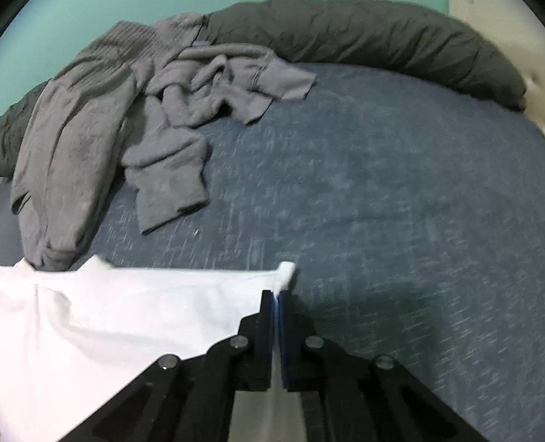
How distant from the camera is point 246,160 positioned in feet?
0.666

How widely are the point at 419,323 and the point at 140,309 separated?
169mm

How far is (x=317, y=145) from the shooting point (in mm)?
208

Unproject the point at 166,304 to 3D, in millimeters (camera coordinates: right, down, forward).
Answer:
(-63, 48, 116)

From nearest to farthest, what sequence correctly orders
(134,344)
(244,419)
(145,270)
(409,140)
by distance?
1. (244,419)
2. (134,344)
3. (145,270)
4. (409,140)

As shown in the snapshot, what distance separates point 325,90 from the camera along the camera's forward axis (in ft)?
0.955

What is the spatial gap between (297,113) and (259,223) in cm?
17.1

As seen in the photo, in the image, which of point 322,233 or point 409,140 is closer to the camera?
point 322,233

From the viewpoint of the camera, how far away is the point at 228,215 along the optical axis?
0.538 feet

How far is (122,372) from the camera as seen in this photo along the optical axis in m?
0.090

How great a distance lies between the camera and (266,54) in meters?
0.283

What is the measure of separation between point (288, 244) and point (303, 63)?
0.369m

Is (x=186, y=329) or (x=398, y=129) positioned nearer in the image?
(x=186, y=329)

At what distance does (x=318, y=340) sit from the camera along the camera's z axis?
7.5 cm

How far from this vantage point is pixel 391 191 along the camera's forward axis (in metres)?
0.164

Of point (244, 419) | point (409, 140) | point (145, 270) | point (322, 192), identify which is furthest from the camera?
point (409, 140)

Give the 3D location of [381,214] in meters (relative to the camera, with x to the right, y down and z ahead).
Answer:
(0.080, -0.006, 0.151)

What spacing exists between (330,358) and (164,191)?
6.98 inches

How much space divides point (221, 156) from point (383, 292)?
0.602 feet

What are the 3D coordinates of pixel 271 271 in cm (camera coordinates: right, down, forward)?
(-0.1, 3.0, 13.1)

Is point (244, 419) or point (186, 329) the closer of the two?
point (244, 419)

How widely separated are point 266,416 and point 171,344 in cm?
6.4

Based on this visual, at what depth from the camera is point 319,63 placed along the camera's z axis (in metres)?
0.339
